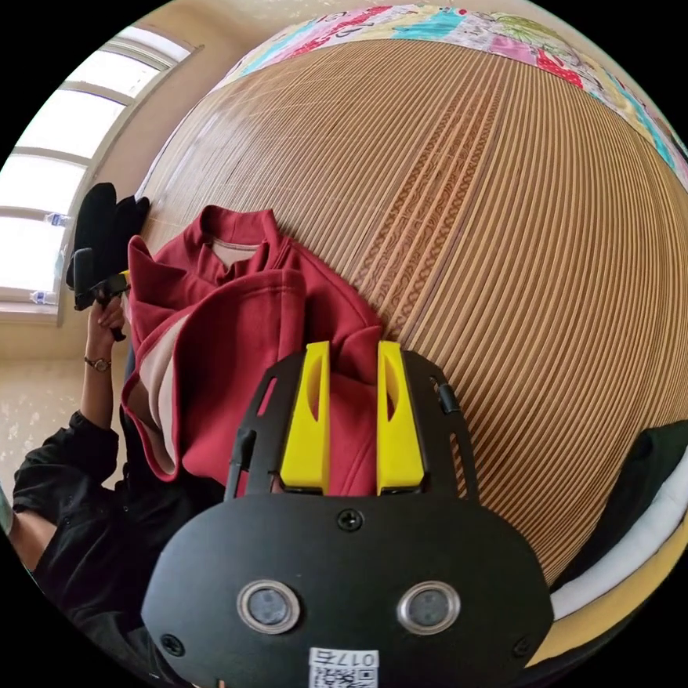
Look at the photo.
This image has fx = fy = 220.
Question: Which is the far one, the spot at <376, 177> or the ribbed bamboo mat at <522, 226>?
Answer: The spot at <376, 177> sits farther back.

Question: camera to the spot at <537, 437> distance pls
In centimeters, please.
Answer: Maybe 10.9 cm.

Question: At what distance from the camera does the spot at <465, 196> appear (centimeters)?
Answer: 13.7 cm, roughly.

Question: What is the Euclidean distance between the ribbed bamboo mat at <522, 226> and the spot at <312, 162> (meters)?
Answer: About 0.215 m, straight-line.

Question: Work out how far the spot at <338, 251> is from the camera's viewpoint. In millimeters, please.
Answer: Depth: 175 mm.

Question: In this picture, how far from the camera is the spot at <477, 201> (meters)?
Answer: The camera is 0.133 m from the spot at <477, 201>.

